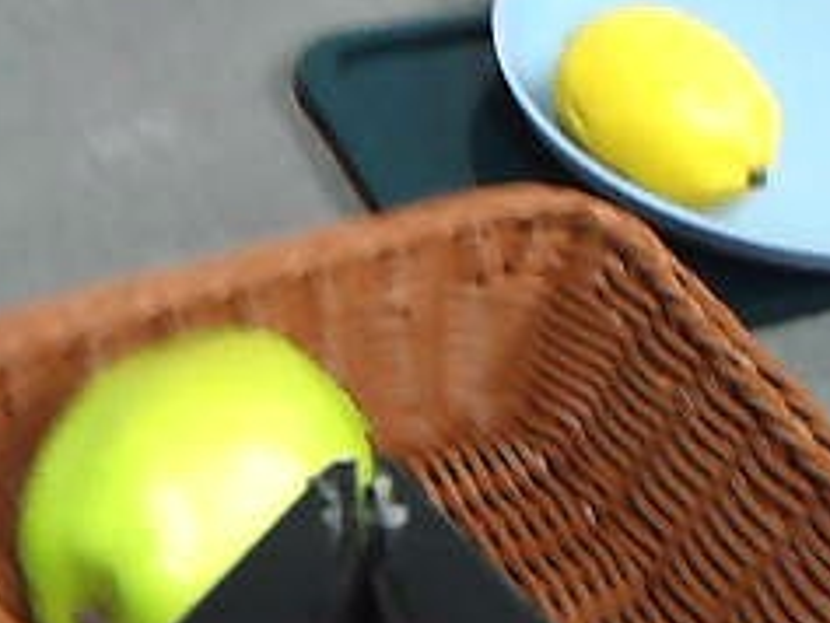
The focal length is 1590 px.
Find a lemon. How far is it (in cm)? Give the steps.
Pixel: (660, 96)
Edges: (568, 41), (772, 163)
Size in the image = √((772 - 568)² + (163 - 41)²) = 238 px
Real size ≈ 7.1 cm
Depth = focal length × real size / size in the image = 1590 × 7.1 / 238 = 47.4 cm
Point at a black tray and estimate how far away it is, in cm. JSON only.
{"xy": [411, 106], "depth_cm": 53.0}
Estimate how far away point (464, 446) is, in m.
0.417
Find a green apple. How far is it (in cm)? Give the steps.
Pixel: (201, 435)
Edges: (29, 589), (311, 359)
Size in the image = √((311 - 29)² + (589 - 359)²) = 364 px
Real size ≈ 7.4 cm
Depth = focal length × real size / size in the image = 1590 × 7.4 / 364 = 32.3 cm
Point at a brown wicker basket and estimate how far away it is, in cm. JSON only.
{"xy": [520, 334], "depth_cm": 41.8}
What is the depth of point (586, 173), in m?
0.479
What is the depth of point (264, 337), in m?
0.345
